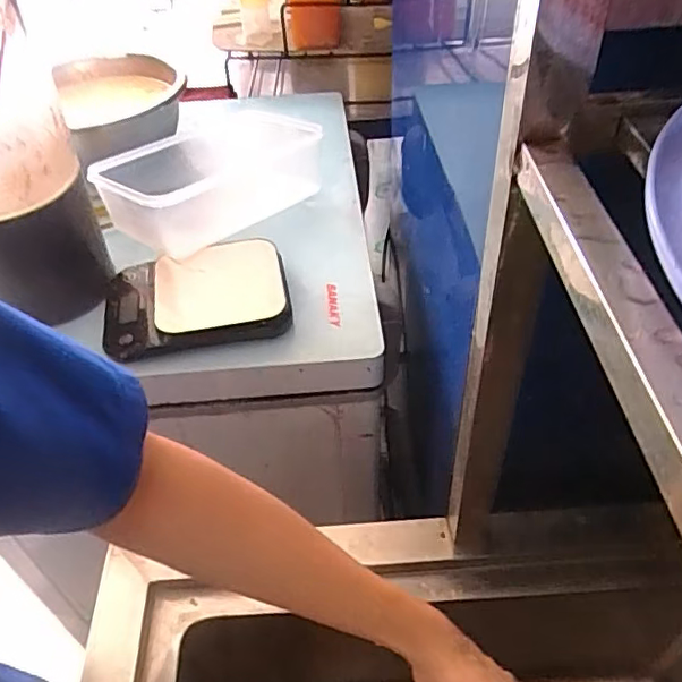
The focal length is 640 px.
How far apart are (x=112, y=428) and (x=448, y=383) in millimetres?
1210

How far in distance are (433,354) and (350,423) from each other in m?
0.802

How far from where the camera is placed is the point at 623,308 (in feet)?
0.721

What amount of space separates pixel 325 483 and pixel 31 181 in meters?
0.458

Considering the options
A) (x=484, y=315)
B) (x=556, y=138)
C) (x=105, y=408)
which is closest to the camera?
(x=556, y=138)

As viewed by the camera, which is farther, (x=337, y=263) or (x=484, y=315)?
(x=337, y=263)

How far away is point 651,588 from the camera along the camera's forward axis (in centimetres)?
56.0

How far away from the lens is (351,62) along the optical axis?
1171mm

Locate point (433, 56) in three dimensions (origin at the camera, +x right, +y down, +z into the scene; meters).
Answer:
(0.156, -0.482, 1.080)

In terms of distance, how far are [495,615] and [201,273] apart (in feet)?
1.475

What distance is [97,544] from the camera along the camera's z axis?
1006 millimetres

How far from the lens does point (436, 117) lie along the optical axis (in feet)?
3.786

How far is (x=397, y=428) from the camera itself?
1.585 meters

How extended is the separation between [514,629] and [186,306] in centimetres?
46.0

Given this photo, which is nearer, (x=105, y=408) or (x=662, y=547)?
(x=105, y=408)

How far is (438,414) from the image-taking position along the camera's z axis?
1.540m

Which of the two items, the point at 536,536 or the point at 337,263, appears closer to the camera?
the point at 536,536

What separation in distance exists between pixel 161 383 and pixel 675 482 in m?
0.526

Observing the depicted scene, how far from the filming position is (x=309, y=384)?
65.9cm

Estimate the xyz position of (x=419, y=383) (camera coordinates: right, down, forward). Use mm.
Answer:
(188, 102, 1527)

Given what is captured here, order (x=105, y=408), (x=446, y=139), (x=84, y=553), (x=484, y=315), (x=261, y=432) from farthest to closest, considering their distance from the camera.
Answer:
(x=446, y=139) > (x=84, y=553) > (x=261, y=432) > (x=484, y=315) > (x=105, y=408)

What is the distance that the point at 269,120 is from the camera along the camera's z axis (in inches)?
33.53

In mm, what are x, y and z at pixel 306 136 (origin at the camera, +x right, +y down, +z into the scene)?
(-42, -251, 785)
